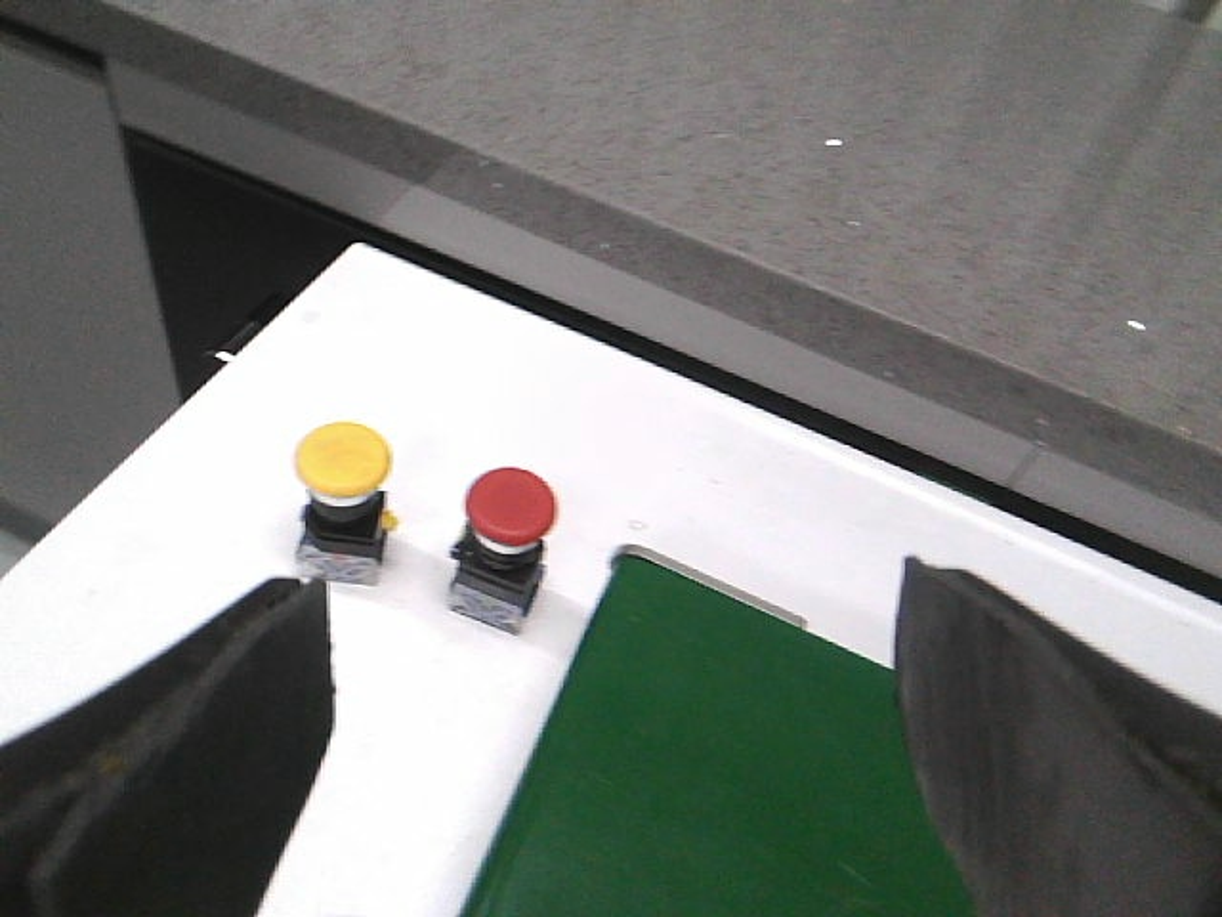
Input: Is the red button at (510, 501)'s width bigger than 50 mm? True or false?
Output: False
